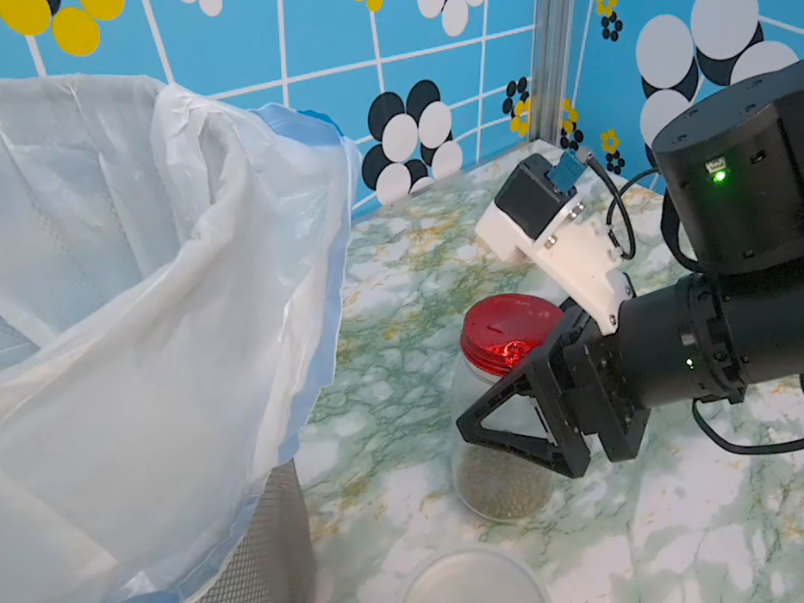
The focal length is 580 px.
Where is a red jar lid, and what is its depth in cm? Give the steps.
Location: (509, 327)
Edge pixels: (467, 359), (540, 298)
Apparent span = √((540 - 467)² + (359 - 298)²) = 95 px
Actual span ≈ 6.1 cm
Distance = focal length × actual span / apparent span = 580 × 6.1 / 95 = 37.2 cm
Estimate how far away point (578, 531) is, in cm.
41.4
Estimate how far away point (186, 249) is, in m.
0.17
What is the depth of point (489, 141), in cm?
84.8
